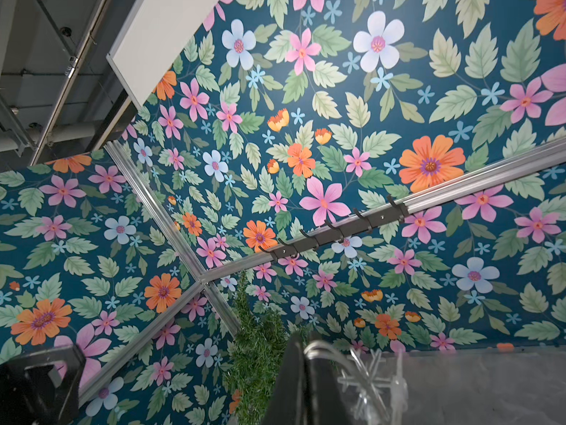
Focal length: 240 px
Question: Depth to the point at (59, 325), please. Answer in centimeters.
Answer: around 67.0 centimeters

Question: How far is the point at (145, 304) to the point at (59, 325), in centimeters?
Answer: around 20.2 centimeters

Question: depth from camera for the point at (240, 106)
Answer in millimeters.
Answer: around 595 millimeters

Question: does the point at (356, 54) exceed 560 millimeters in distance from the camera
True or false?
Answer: false

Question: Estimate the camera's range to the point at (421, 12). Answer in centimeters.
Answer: around 36.9 centimeters

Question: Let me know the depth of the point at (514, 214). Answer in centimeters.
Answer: around 43.0 centimeters

